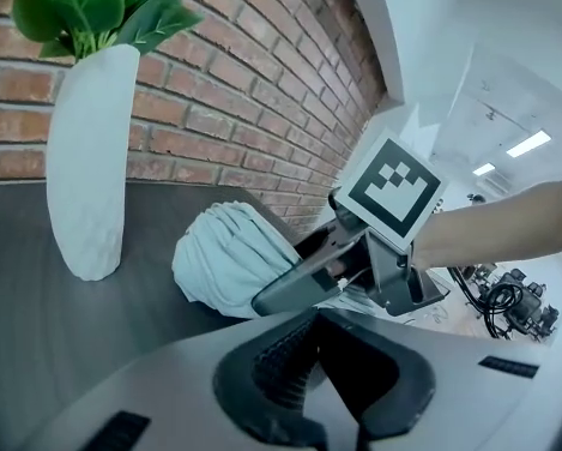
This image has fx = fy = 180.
Q1. Pick the nearer of the spot at pixel (254, 77) and the spot at pixel (394, 206).
A1. the spot at pixel (394, 206)

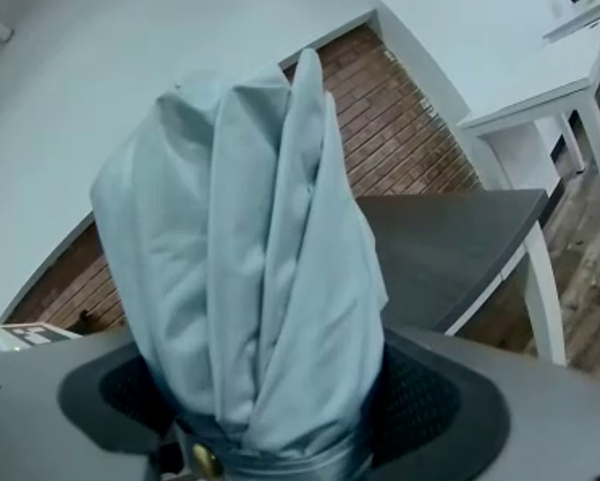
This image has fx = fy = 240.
Q2. Pick the nearer of the spot at pixel (75, 196) and the spot at pixel (303, 164).
A2. the spot at pixel (303, 164)

